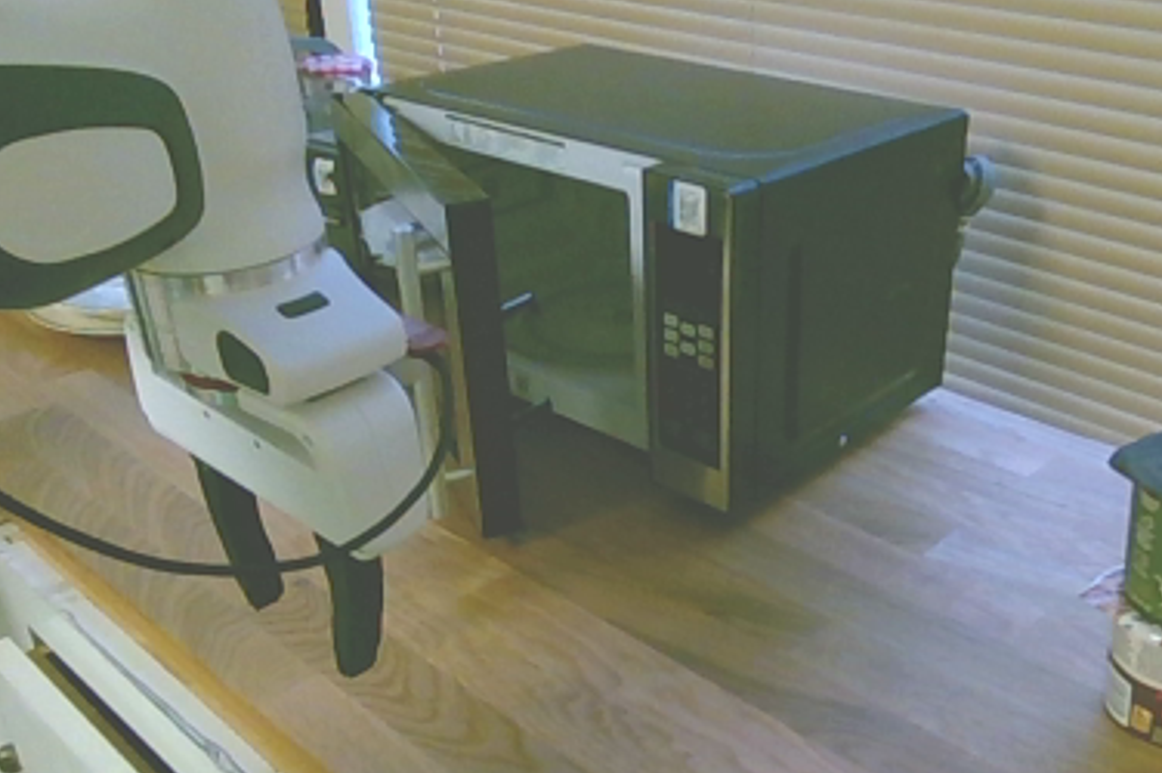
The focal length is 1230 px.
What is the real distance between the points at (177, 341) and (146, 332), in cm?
2.1
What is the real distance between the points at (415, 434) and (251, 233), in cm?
10.5
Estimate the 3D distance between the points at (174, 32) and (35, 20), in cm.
4.6
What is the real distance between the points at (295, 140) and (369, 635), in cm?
24.1
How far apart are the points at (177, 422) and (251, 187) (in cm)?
16.5
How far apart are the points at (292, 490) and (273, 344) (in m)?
0.084
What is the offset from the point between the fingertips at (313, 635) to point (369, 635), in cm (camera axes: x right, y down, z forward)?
4.0, -0.5, -3.8
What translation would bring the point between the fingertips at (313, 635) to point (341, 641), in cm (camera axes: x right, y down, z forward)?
3.0, -0.3, -4.9
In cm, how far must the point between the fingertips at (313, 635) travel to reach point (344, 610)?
7.4
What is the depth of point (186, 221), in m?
0.464
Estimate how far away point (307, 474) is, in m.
0.537
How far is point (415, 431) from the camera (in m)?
0.532
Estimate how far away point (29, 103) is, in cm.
40.9
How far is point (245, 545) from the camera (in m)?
0.648
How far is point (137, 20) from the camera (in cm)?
44.4
